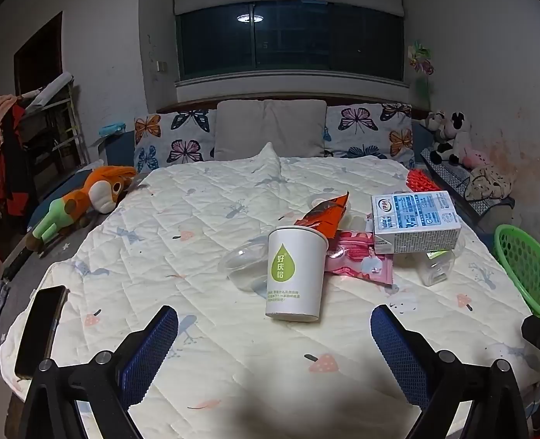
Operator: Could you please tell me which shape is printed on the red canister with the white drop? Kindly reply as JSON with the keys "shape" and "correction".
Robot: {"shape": "drop", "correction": "The canister is white, and the drop printed on it is green."}
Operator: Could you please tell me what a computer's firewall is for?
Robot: Blocking unwanted network traffic.
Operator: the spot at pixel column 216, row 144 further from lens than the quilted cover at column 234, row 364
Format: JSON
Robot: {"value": true}
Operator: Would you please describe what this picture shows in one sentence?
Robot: A robot gripper's dark jaws reach over a bed with a pale patterned cover, where a white canister, some packages and a phone are lying, with cushions and soft toys around the edges.
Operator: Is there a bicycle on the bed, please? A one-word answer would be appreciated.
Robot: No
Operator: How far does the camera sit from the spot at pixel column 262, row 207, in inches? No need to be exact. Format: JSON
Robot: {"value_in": 17}
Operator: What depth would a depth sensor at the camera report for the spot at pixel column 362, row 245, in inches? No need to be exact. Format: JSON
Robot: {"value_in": 11}
